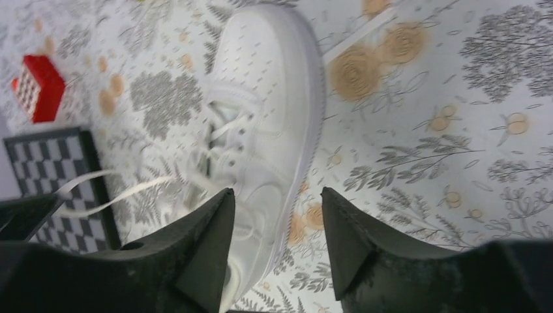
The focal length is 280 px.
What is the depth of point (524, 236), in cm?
20.7
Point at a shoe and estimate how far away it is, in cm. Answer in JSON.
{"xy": [263, 105], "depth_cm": 21.8}
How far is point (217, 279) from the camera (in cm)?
11.5
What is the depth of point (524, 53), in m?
0.18
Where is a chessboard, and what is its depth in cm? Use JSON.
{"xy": [52, 156], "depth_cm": 49.5}
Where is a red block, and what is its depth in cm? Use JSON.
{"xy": [39, 85], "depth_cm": 43.8}
